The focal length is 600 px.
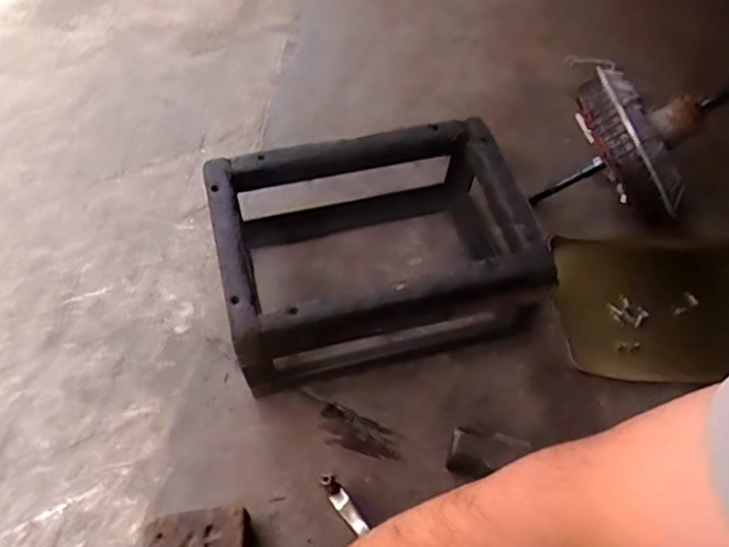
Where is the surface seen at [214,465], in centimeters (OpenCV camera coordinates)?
(-17.1, 21.8, 66.2)

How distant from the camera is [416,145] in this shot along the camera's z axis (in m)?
0.784

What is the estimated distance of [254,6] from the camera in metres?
1.282

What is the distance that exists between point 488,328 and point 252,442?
32.4 cm

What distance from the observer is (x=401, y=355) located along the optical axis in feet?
2.503

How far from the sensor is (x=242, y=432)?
68.6 centimetres

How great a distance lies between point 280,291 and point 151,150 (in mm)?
427

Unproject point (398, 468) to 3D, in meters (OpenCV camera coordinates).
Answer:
(0.039, 0.223, 0.673)

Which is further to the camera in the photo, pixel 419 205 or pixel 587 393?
pixel 419 205

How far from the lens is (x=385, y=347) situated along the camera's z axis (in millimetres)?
768

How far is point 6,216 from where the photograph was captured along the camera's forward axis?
0.959 metres

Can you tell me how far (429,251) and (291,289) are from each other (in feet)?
0.725

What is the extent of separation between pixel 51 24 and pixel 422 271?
45.51 inches

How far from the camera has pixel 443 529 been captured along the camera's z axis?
0.299 metres

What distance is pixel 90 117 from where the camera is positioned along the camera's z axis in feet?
3.723

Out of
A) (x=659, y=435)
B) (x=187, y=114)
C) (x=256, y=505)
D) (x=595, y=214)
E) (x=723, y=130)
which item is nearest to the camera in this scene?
(x=659, y=435)

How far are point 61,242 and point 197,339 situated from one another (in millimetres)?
313

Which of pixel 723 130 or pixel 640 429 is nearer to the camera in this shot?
pixel 640 429

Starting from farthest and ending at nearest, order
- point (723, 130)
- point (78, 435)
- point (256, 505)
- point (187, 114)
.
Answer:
point (187, 114), point (723, 130), point (78, 435), point (256, 505)

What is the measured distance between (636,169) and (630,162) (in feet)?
0.045

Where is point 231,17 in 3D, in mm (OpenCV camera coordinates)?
(-281, -536, 1279)

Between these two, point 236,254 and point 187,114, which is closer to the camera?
point 236,254

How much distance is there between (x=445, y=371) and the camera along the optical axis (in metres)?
0.740
